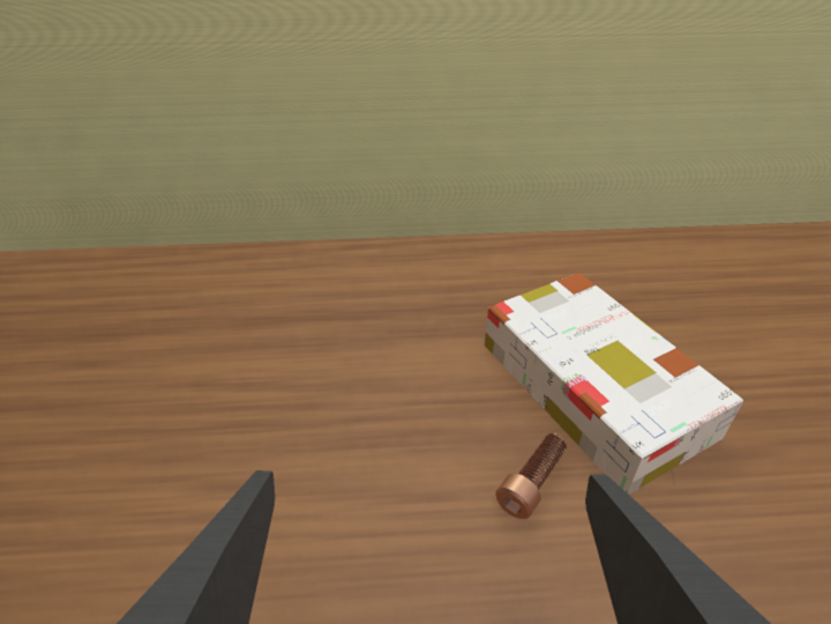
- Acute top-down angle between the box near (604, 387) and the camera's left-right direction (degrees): 60
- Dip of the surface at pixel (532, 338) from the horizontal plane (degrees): 1
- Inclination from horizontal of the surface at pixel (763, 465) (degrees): 0
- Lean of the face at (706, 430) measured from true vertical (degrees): 0
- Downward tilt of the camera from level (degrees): 41
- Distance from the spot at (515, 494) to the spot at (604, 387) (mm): 60
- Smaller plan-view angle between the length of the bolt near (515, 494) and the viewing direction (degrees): 37
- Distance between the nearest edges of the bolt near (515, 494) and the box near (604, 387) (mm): 9
